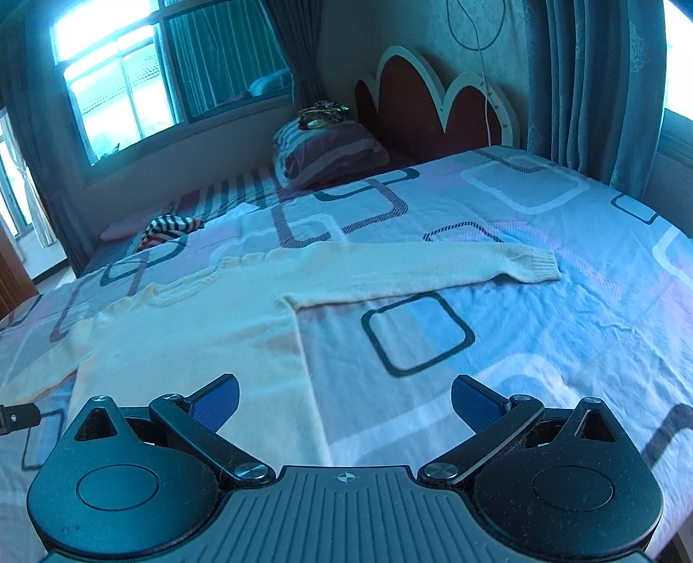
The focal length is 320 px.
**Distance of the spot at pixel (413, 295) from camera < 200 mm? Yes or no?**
No

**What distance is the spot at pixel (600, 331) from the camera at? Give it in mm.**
291 mm

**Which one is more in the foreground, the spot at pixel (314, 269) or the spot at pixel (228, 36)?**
The spot at pixel (314, 269)

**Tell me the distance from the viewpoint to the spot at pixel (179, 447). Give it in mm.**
69 mm

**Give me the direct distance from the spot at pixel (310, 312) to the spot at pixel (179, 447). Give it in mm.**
347 mm

